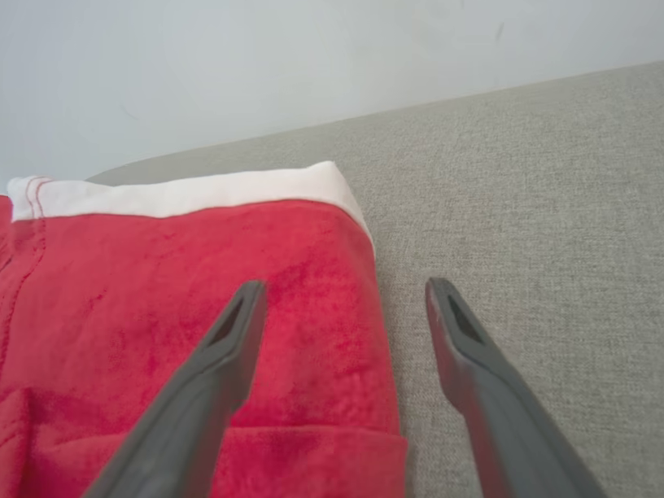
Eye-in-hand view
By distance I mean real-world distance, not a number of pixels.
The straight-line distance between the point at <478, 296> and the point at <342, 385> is 7.4 cm.
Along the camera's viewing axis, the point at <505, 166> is 22.3 cm out.
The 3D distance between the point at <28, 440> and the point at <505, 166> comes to 24.9 cm.
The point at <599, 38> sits 40.8 cm from the camera.
